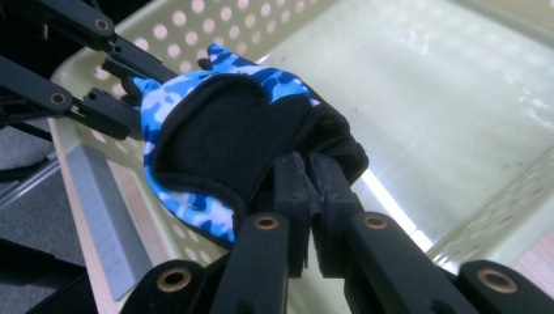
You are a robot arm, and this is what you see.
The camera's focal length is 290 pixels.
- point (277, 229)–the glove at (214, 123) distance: 0.05 metres
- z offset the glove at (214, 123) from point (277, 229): 0.03 metres
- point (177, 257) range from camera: 0.13 metres
